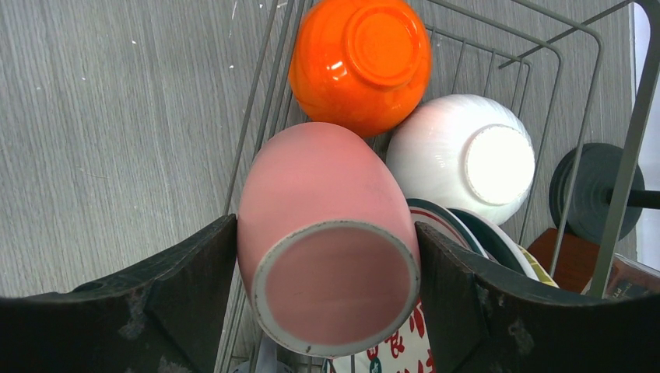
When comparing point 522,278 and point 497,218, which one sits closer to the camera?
point 522,278

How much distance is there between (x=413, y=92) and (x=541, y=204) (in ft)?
0.696

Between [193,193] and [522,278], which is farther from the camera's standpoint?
[193,193]

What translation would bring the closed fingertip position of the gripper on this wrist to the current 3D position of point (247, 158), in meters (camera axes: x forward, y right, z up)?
(0.129, -0.067, 0.041)

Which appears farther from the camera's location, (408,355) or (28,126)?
(28,126)

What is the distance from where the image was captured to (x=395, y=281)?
0.111 metres

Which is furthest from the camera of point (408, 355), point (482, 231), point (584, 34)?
point (584, 34)

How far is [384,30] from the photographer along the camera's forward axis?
0.213 meters

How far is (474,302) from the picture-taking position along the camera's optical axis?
8.1cm

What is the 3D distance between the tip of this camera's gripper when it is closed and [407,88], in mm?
130

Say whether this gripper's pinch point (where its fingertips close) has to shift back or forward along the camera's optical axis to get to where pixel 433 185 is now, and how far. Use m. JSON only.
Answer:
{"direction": "forward", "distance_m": 0.087}

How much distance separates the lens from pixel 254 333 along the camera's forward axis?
0.287m

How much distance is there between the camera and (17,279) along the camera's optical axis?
9.74 inches

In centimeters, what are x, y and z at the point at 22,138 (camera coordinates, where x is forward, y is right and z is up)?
(24.2, -22.5, 3.6)

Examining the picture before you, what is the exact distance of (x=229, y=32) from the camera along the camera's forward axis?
0.269m

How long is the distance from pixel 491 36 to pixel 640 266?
238mm

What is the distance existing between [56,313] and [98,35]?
276mm

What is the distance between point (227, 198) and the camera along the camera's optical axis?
0.275 m

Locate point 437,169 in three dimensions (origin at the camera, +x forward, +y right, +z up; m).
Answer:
(0.233, 0.073, 0.013)

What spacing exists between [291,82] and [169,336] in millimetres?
201

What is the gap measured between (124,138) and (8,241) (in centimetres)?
11.0

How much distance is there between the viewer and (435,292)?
0.111 metres

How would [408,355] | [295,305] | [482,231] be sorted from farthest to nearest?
[408,355] → [482,231] → [295,305]

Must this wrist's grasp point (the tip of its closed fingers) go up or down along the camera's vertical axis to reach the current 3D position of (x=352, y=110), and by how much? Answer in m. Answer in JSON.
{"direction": "up", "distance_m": 0.070}

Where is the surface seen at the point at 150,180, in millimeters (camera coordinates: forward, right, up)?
(263, -143, 6)

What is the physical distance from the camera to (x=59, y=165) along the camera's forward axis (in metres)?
0.248

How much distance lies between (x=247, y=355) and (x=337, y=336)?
207 mm
